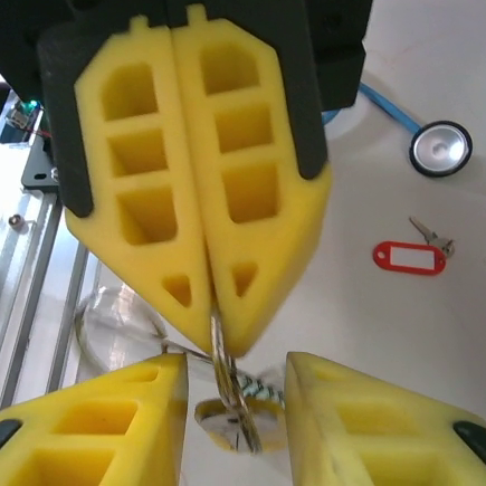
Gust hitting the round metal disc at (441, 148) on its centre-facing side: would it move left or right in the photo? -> right
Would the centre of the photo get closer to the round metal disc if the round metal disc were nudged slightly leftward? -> yes
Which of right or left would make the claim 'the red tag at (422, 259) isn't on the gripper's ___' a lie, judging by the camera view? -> right
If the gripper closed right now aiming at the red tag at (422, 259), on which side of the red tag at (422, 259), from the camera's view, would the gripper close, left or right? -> left
